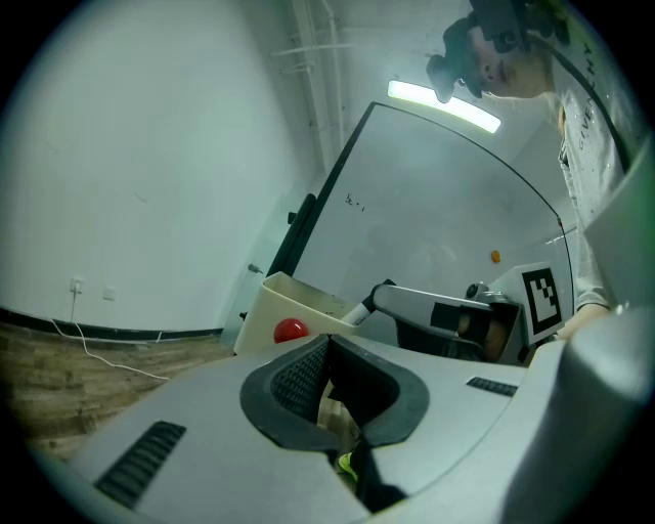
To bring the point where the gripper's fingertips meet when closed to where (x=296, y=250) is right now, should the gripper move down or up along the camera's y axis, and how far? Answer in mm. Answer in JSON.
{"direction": "up", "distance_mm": 73}

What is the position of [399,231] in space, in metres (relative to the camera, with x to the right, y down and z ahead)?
(0.141, -0.058, 0.286)

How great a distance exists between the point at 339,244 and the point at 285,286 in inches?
4.98

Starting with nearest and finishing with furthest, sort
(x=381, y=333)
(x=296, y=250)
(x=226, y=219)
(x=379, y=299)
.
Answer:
(x=379, y=299) < (x=381, y=333) < (x=296, y=250) < (x=226, y=219)

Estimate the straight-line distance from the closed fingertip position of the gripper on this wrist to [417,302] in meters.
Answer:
0.069

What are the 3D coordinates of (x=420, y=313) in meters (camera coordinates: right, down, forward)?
(0.076, 0.044, 0.113)

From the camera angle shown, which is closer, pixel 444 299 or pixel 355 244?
pixel 444 299

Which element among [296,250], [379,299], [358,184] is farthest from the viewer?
[358,184]

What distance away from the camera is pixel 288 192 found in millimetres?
2339

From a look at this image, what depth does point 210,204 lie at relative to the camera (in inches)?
48.46

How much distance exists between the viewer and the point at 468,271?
0.264 meters

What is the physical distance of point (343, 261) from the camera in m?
0.271

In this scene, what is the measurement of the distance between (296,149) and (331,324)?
8.861ft

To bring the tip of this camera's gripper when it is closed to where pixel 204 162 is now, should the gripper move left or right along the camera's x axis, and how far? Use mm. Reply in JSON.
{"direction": "left", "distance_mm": 1086}

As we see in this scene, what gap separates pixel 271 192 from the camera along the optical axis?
198.9 cm

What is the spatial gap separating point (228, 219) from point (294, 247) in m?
1.662

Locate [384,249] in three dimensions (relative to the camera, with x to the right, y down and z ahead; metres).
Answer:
(0.104, -0.022, 0.277)

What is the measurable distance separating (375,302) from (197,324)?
86.33 inches

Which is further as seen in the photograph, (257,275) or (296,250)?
(257,275)

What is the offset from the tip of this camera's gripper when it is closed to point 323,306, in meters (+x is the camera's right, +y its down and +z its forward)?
(-0.014, 0.007, 0.090)

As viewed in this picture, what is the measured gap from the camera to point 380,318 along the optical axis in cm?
24.0

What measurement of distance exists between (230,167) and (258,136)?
1.700 feet

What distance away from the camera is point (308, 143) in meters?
2.295

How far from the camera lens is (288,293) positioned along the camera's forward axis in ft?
0.670

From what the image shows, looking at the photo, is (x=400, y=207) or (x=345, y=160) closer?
(x=400, y=207)

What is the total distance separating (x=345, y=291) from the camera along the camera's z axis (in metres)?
0.257

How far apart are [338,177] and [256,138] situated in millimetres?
1789
